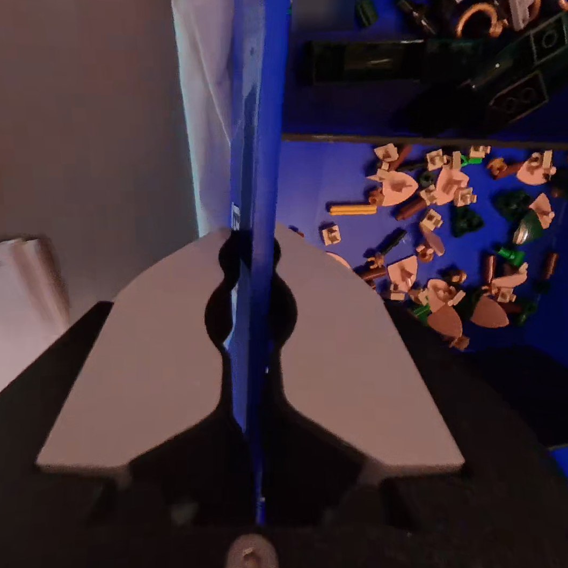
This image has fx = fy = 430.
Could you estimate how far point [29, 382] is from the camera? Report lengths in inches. About 2.9 inches
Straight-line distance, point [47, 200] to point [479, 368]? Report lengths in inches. About 8.8 inches
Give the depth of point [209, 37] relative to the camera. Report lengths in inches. About 6.3 inches
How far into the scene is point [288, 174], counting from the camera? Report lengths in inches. About 7.4 inches
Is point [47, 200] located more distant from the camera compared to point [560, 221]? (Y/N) N
